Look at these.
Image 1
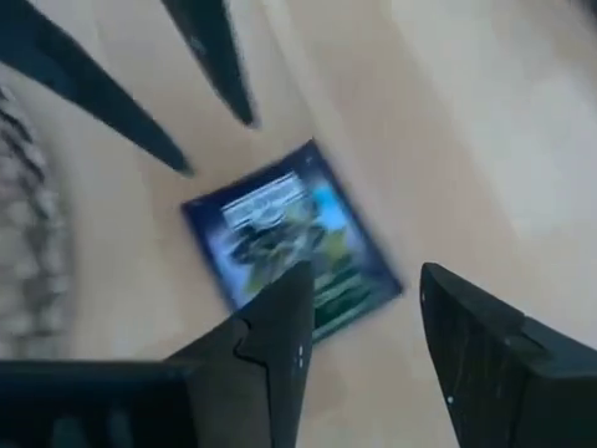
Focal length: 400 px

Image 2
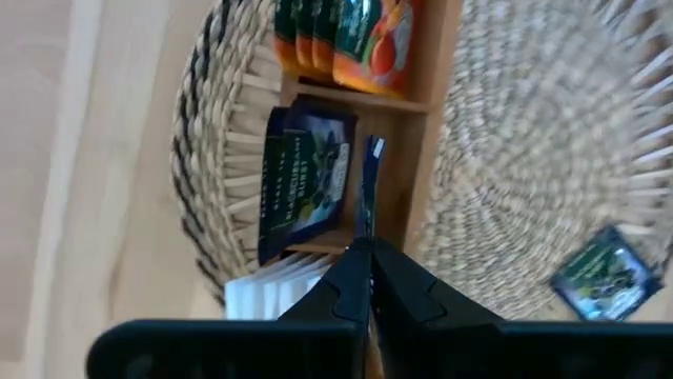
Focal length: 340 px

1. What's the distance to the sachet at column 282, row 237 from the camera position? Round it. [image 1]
17 cm.
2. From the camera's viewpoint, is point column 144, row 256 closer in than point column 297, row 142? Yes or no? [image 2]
No.
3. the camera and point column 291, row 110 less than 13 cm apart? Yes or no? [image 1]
No.
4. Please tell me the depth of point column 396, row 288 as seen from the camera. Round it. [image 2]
7 cm.
